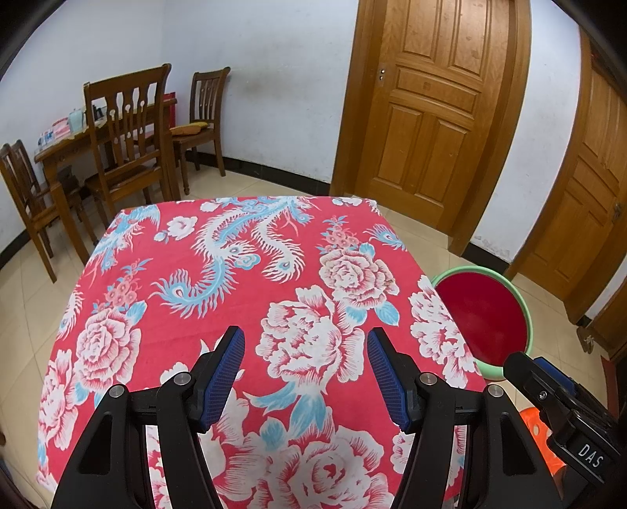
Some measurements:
Work out how far point (x=500, y=361) is from the camera's viewpoint.
0.37 m
Work out how far point (x=368, y=93) is from the camera's viewpoint.
1.19 m
Work out how far point (x=338, y=212) is from the camera's viewpoint.
0.47 m
Work out how far point (x=424, y=210) is from the camera's viewpoint.
1.53 m
Work out how far point (x=361, y=169) is from the camera's viewpoint.
1.61 m
